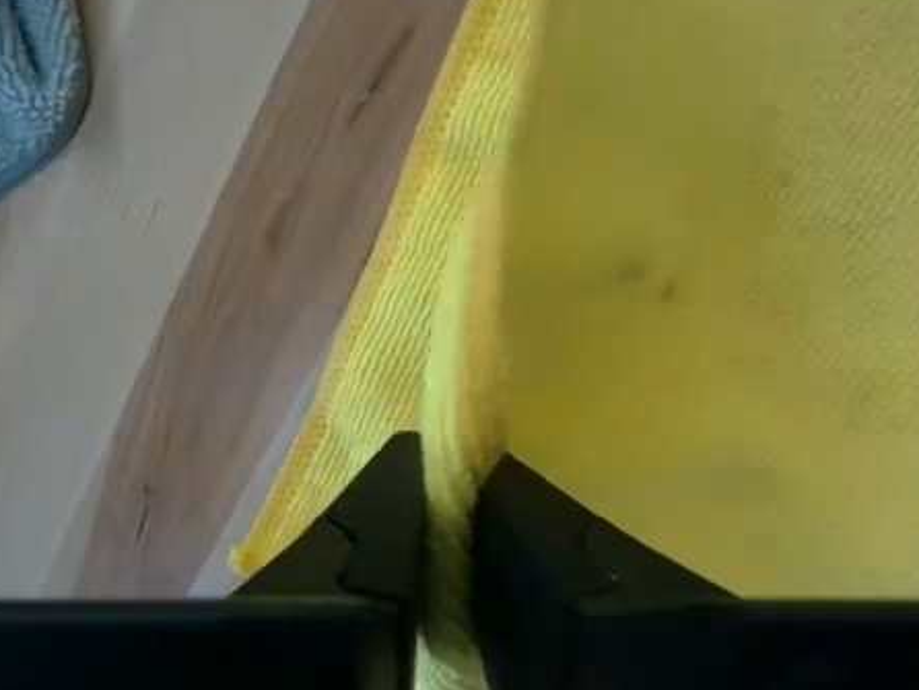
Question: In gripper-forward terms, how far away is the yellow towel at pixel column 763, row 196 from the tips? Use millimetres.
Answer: 36

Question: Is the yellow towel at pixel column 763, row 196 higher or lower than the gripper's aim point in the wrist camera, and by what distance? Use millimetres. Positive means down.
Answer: -39

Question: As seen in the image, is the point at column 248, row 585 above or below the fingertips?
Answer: below

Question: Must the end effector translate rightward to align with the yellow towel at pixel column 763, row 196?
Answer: yes

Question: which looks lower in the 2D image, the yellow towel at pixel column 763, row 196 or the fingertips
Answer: the fingertips

